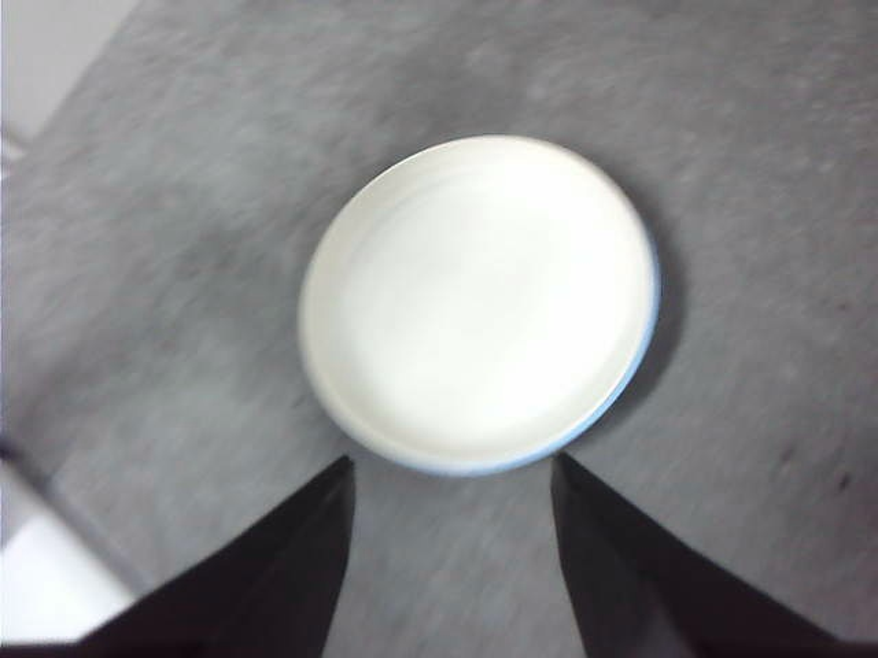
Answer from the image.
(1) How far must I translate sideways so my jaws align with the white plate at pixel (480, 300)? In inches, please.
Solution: 0.7 to the right
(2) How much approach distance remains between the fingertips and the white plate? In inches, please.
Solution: 9.6
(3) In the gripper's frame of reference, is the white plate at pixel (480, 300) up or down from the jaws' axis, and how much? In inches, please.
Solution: 1.8 down
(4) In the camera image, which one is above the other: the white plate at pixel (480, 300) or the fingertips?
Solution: the white plate at pixel (480, 300)
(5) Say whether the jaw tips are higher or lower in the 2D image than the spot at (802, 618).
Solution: higher
